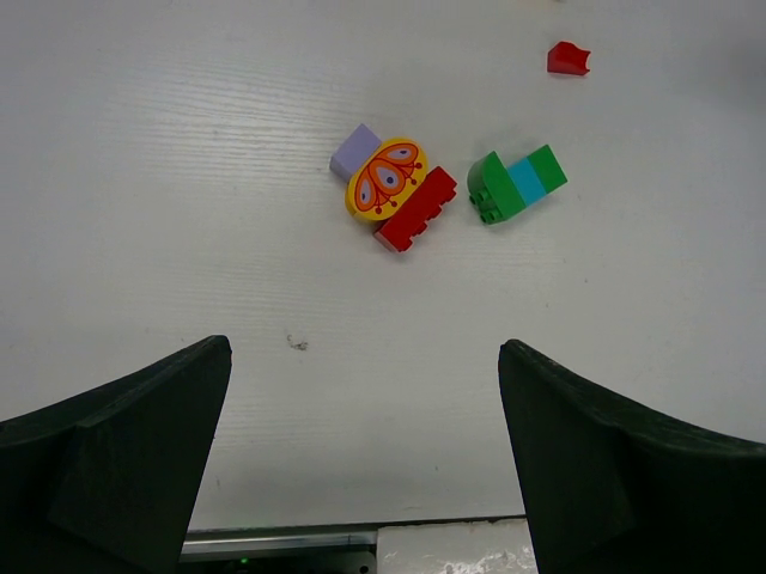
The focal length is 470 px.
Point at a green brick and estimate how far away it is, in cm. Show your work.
Position in the image: (543, 162)
Edges: (537, 149), (557, 186)
Size in pixels = sqrt((557 - 537)^2 + (186 - 149)^2) = 42 px
True size: about 3.0 cm
Depth = focal length * true size / size in pixels = 470 * 3.0 / 42 = 33.6 cm
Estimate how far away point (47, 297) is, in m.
0.315
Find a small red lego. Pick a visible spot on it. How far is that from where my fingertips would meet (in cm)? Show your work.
Where the fingertips would meet: at (360, 347), depth: about 14.9 cm
Small red lego: at (567, 59), depth: about 35.5 cm
Forward = object depth - fingertip depth = 35.5 - 14.9 = 20.6 cm
Right of the fingertips: about 15.1 cm
Down from the fingertips: about -19.7 cm
Straight-line distance = sqrt(forward^2 + right^2 + down^2) = sqrt(20.6^2 + 15.1^2 + (-19.7)^2) = 32.3 cm
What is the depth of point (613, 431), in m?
0.077
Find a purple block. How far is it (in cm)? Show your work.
Position in the image: (363, 142)
Edges: (335, 174), (371, 133)
Size in pixels = sqrt((371 - 335)^2 + (174 - 133)^2) = 55 px
True size: about 3.8 cm
Depth = focal length * true size / size in pixels = 470 * 3.8 / 55 = 32.5 cm
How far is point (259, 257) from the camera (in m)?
0.336
